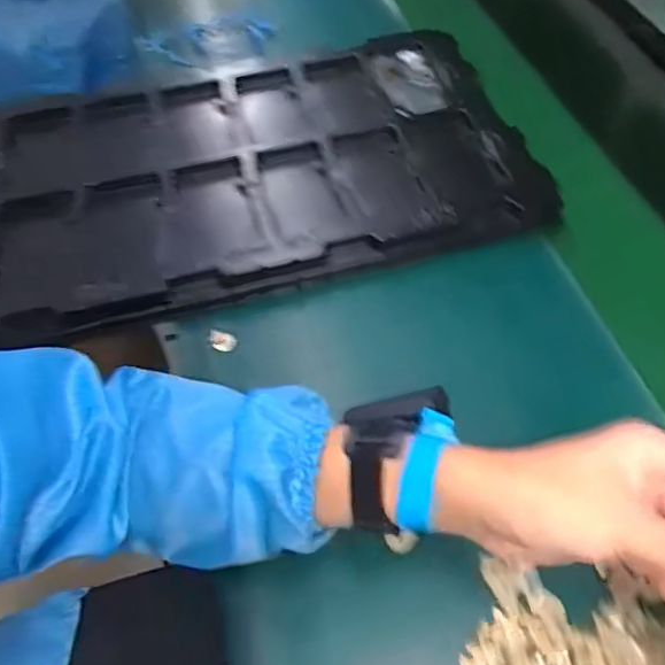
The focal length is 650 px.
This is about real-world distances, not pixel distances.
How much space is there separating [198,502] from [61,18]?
0.780 m

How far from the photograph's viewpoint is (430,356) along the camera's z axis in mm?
616

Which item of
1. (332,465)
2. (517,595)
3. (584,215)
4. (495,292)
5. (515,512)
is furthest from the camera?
(584,215)

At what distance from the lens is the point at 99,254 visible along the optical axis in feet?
1.820

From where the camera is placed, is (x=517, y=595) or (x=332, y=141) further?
(x=332, y=141)

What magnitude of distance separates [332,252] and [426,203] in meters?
0.100

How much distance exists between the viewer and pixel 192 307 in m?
0.554

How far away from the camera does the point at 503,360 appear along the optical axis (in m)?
0.609

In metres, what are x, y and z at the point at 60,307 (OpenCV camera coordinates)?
(-0.213, -0.021, 0.529)

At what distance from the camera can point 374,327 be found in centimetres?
60.4

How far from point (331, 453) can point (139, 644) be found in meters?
0.352

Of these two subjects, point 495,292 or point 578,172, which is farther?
point 578,172

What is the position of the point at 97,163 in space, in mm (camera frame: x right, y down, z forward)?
(-214, -156, 605)

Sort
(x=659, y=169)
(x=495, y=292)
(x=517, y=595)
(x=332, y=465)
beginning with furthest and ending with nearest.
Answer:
1. (x=659, y=169)
2. (x=495, y=292)
3. (x=517, y=595)
4. (x=332, y=465)

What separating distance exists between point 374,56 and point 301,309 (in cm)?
32.5

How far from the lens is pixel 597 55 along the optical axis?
82.6 centimetres

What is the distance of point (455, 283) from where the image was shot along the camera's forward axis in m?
0.589

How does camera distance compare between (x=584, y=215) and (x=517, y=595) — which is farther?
(x=584, y=215)

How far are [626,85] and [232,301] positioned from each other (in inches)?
24.62

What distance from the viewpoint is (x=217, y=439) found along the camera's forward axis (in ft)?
1.281

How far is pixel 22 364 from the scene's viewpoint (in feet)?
1.203

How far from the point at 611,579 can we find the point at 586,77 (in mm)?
680

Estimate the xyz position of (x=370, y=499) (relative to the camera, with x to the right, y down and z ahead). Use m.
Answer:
(0.022, 0.094, 0.372)
